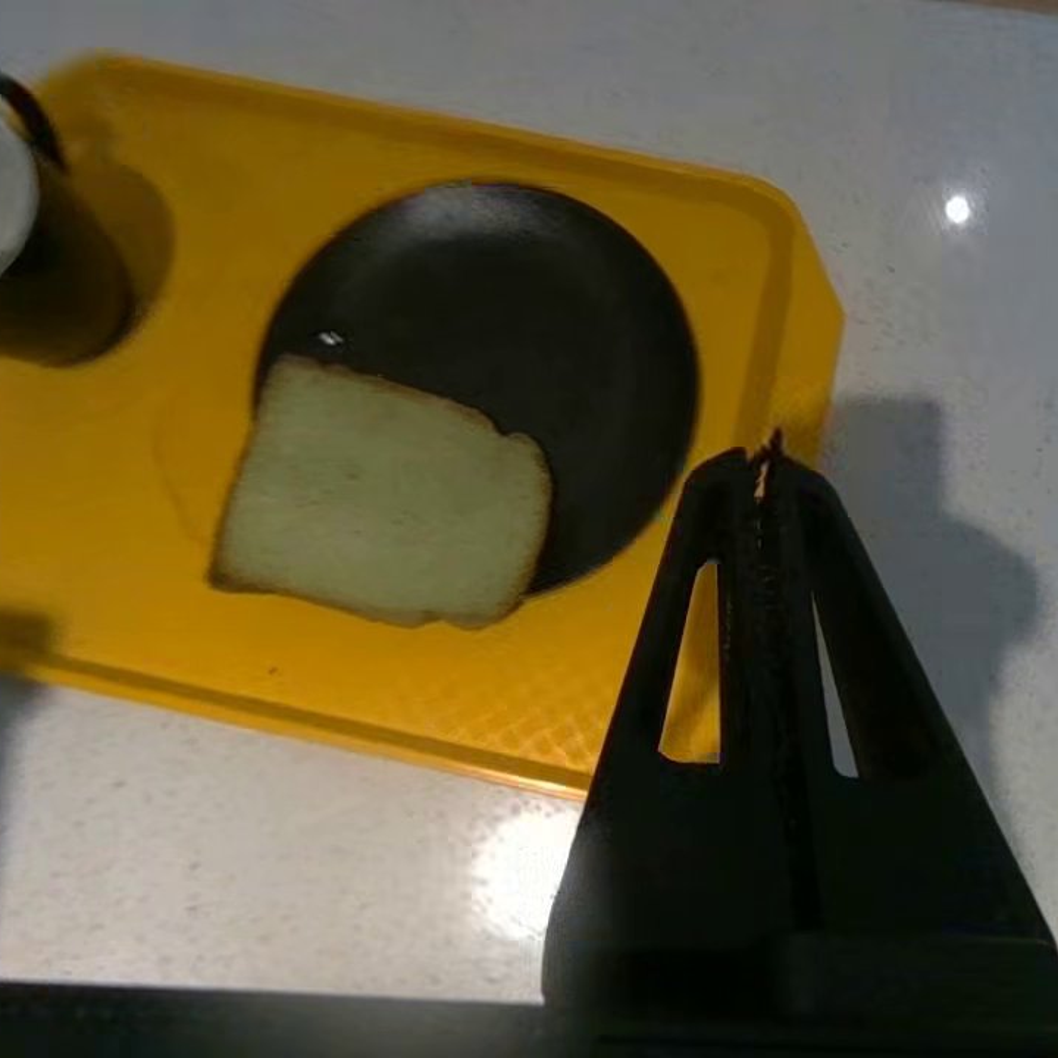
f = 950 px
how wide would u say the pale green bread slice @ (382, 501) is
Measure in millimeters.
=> Looks like 134 millimeters.
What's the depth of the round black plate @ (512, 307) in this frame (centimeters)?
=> Its depth is about 43.8 centimeters.
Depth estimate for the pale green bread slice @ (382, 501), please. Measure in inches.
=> Close to 15.9 inches.
